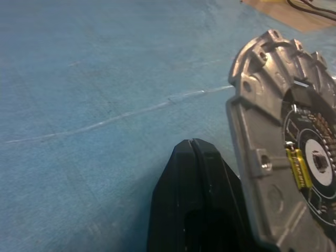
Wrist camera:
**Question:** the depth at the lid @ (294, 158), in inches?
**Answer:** approximately 3in

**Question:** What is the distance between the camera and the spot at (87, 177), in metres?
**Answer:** approximately 0.10m

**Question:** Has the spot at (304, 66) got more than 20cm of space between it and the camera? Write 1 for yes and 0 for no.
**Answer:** 0

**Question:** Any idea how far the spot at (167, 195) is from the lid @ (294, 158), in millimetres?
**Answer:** approximately 51mm

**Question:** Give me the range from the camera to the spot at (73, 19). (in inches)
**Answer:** approximately 8in

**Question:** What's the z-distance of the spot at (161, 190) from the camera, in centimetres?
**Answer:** approximately 7cm

